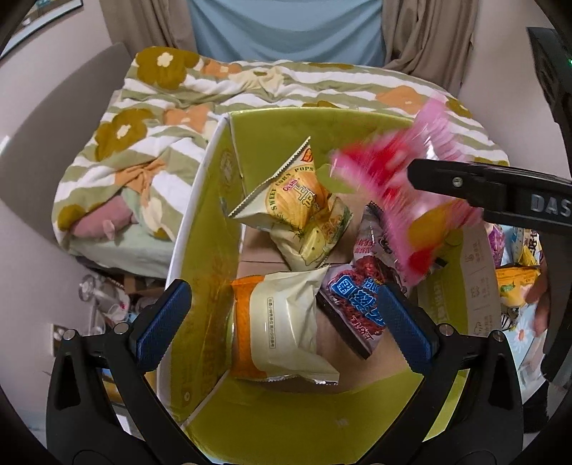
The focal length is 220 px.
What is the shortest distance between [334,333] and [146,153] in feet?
2.208

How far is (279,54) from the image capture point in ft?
3.693

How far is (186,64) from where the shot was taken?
2.295ft

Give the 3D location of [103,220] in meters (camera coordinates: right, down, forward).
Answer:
(-0.517, 0.002, 0.474)

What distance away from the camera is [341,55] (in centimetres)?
110.4

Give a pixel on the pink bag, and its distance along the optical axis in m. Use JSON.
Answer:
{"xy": [404, 186], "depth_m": 0.143}

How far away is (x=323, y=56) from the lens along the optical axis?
1128mm

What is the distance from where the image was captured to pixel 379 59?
3.439 feet

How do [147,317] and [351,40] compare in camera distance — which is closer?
[147,317]

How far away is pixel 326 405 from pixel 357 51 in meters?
1.616

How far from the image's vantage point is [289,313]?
17.0 cm

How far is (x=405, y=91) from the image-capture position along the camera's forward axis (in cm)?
76.0

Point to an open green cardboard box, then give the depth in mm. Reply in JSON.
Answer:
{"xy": [215, 222], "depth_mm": 193}

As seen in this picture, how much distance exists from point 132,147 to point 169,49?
1.805 feet

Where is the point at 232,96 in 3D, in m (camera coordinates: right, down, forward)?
(-0.211, -0.502, 0.779)

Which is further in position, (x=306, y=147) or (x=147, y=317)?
(x=306, y=147)

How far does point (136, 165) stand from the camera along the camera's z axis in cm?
54.2

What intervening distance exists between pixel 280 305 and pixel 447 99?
4.013 feet

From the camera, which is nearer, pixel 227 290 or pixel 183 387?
pixel 183 387
